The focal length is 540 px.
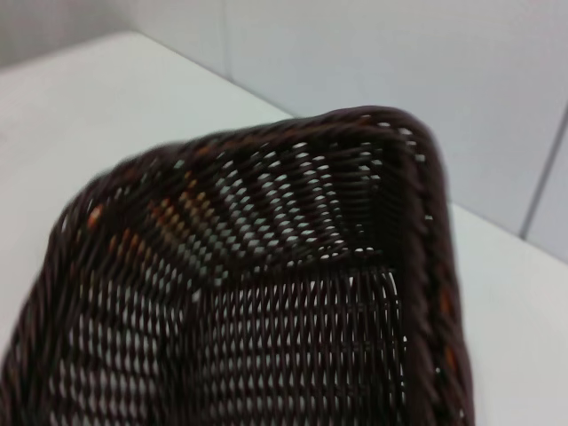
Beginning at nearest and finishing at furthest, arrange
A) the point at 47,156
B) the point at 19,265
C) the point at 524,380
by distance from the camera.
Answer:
the point at 524,380 → the point at 19,265 → the point at 47,156

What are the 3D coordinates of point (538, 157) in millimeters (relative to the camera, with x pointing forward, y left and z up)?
(429, -196, 45)

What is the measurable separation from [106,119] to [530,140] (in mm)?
476

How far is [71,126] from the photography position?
0.643m

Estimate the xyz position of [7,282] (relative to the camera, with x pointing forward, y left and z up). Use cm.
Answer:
(46.0, 23.9, -5.8)

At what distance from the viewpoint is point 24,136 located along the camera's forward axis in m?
0.625

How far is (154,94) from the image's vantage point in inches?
27.74

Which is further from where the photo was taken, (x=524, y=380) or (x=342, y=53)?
(x=342, y=53)

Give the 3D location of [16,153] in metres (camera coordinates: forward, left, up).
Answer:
(0.600, 0.302, 0.068)

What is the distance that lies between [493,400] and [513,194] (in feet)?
0.589

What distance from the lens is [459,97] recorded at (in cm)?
45.8

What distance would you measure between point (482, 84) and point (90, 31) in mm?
748

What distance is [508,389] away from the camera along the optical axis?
378 mm

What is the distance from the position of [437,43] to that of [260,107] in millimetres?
278

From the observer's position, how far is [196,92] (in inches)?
27.91

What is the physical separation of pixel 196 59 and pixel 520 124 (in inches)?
18.64

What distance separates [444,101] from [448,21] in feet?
0.223

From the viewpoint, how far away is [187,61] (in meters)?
0.771

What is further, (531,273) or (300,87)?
(300,87)

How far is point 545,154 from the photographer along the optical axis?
42.4cm

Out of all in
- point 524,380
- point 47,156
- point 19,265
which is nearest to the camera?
point 524,380

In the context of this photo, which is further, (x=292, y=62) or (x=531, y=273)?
(x=292, y=62)

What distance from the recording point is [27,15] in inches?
39.76
